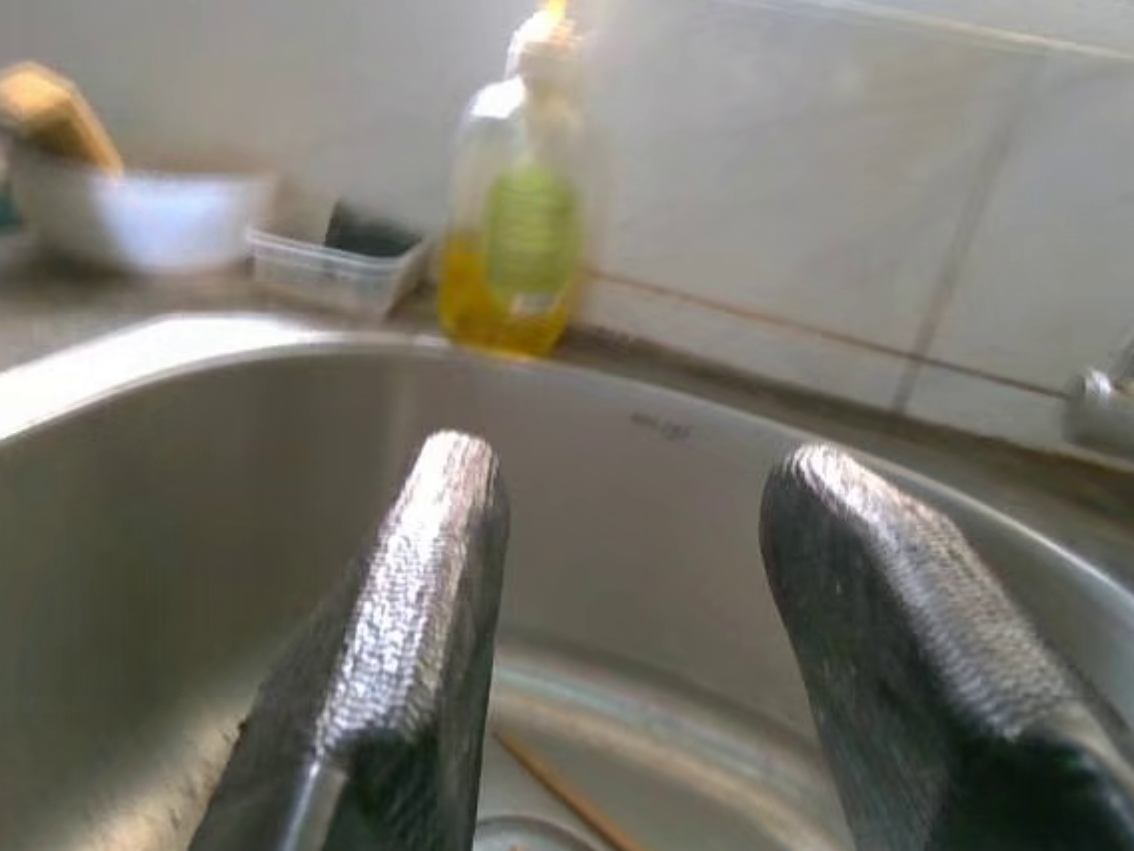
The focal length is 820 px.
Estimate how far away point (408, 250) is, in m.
0.428
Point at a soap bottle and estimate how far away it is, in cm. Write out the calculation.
Location: (522, 198)
Edge pixels: (461, 134), (593, 153)
Span in the image = √((593 - 461)² + (153 - 134)²) = 133 px
True span ≈ 6.2 cm
Distance from the camera = focal length · true span / span in the image = 820 · 6.2 / 133 = 38.2 cm
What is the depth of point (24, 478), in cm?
27.2
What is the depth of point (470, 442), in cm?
9.3
